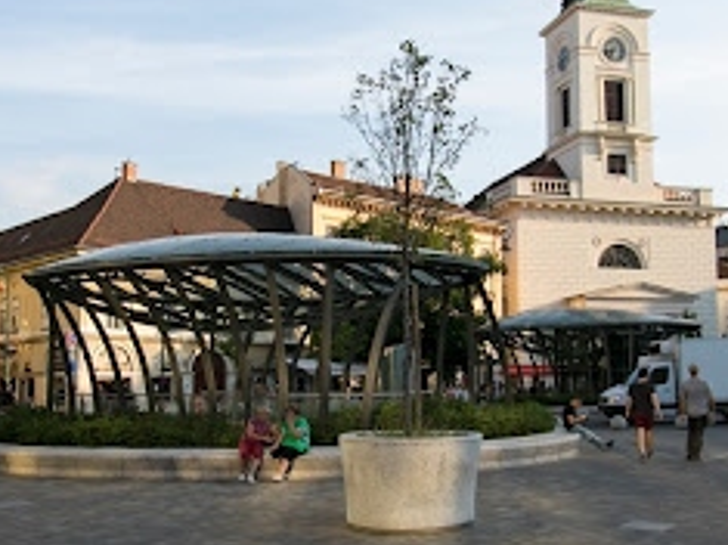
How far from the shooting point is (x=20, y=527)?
11.0m

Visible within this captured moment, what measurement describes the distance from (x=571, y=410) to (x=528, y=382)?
29.3 metres

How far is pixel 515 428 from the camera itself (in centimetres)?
1965

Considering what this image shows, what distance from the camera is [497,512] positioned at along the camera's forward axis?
1154 centimetres

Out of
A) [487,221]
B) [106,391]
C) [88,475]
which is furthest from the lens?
[487,221]

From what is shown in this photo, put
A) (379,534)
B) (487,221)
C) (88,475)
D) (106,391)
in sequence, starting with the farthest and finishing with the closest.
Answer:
(487,221) → (106,391) → (88,475) → (379,534)

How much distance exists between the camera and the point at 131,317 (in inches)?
850

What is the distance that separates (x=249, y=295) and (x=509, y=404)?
6.54 meters

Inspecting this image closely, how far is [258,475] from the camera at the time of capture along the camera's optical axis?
1482cm

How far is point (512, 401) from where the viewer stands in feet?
80.7

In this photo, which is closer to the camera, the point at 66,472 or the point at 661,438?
the point at 66,472

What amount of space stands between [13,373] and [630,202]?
1599 inches

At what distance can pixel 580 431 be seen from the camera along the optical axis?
809 inches

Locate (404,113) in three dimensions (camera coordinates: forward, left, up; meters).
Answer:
(12.15, -0.52, 1.96)

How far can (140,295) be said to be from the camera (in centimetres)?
2048

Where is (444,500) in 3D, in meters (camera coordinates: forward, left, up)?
(10.14, -0.85, -2.37)

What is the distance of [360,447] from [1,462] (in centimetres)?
945

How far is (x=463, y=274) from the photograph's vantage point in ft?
64.0

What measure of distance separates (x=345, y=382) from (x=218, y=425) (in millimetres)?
24862

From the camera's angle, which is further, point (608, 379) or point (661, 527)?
point (608, 379)

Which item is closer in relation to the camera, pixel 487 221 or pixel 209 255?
pixel 209 255

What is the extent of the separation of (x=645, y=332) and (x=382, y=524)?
114 ft

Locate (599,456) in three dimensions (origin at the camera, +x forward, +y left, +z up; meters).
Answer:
(18.96, -4.64, -3.62)
